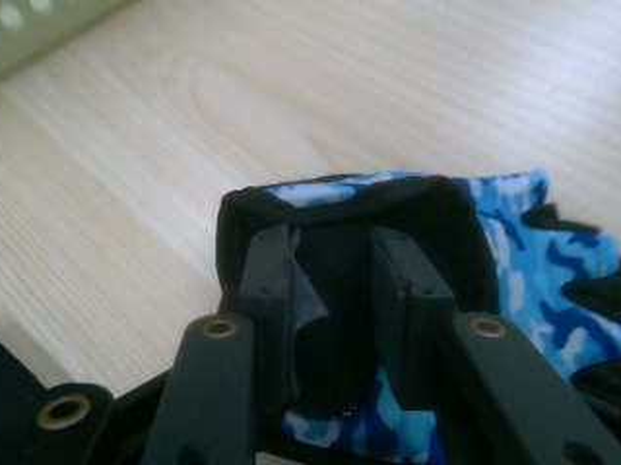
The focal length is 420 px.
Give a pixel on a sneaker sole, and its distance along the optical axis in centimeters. no sneaker sole in this image
I need to know which of the point at [37, 347] and the point at [175, 97] is farther from the camera. the point at [175, 97]
Locate a blue camouflage glove and estimate the distance from the camera (centimeters). [536, 252], 10.7 cm
